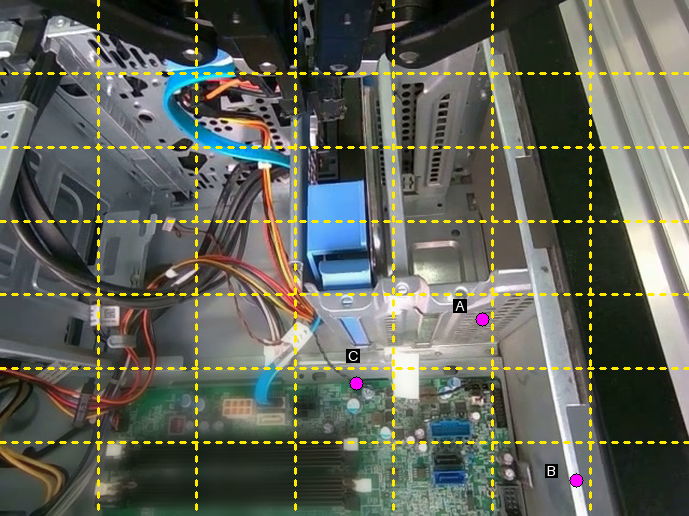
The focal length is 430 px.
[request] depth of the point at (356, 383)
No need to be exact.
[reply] around 11 in
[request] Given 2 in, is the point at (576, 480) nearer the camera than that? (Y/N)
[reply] N
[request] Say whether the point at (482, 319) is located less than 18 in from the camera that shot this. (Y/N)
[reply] Y
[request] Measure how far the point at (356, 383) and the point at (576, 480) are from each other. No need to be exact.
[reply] around 7 in
